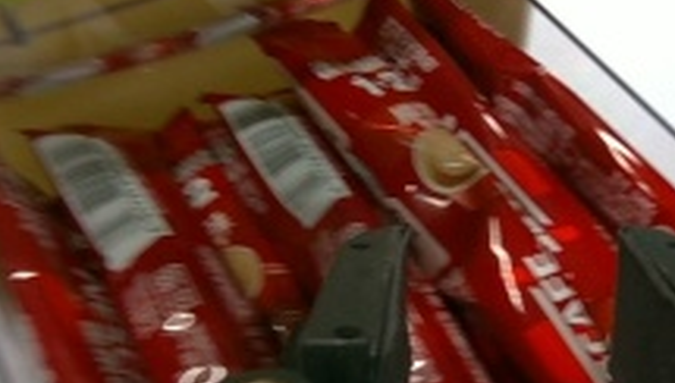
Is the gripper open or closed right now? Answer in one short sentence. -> The gripper is open, with a wide gap between its two fingers.
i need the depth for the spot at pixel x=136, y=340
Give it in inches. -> 4.8 in
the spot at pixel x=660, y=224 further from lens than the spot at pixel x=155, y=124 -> No
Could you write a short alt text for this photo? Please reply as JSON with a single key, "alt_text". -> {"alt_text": "Blurry close-up of shiny red packets in a box, with dark gripper fingers reaching in from the bottom and right."}
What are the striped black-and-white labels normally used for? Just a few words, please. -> Scanning to identify a product
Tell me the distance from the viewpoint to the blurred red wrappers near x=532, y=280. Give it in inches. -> 4.5 in
